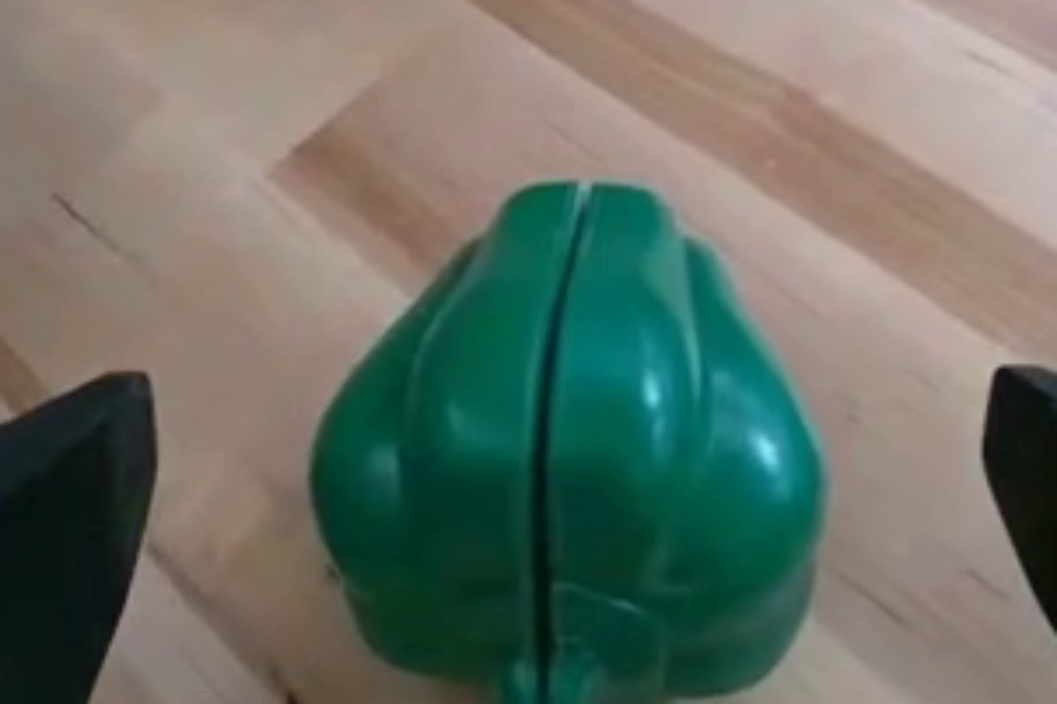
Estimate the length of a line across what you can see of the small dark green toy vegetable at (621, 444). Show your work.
Real span ≈ 4.4 cm
Endpoints: (345, 583), (774, 368)
Span in pixels = √((774 − 345)² + (583 − 368)²) = 480 px
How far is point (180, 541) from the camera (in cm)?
13.8
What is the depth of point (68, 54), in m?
0.182
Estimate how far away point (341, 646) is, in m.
0.130
